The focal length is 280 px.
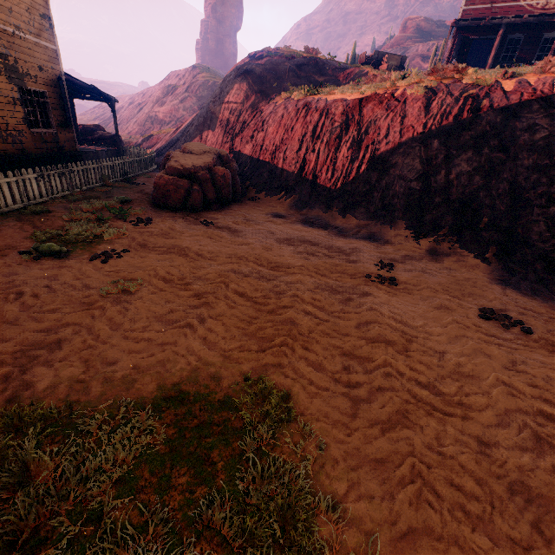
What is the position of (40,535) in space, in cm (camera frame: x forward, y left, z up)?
(187, 160, -174)

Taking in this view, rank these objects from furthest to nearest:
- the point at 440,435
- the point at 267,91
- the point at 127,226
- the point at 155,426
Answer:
1. the point at 267,91
2. the point at 127,226
3. the point at 440,435
4. the point at 155,426

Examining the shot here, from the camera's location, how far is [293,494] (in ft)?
7.05

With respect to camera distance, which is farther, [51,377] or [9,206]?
[9,206]

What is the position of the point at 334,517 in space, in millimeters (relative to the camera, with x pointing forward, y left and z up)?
(2109, -432, -1823)

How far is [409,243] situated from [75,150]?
15.6 metres

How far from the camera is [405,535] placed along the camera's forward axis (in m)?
2.08

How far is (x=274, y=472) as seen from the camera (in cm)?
228

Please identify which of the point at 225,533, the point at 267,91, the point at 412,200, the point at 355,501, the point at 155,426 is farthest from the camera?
the point at 267,91

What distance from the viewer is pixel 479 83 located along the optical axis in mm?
10117

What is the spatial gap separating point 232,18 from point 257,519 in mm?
92863

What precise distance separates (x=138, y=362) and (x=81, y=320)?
1.29 meters

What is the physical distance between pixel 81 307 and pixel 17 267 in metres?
2.00

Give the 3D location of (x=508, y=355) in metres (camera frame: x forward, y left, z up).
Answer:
(3.96, -3.29, -1.12)

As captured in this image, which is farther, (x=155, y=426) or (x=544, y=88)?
(x=544, y=88)

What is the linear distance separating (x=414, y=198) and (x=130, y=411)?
33.2 feet

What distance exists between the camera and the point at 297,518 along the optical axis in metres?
2.01

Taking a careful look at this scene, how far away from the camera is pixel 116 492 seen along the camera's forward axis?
2.11 m

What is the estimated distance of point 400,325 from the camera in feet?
14.8

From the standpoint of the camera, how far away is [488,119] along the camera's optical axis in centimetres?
915

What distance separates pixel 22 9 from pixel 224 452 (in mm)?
16346

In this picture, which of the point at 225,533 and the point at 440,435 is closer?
the point at 225,533

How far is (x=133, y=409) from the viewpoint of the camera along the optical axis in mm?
2746
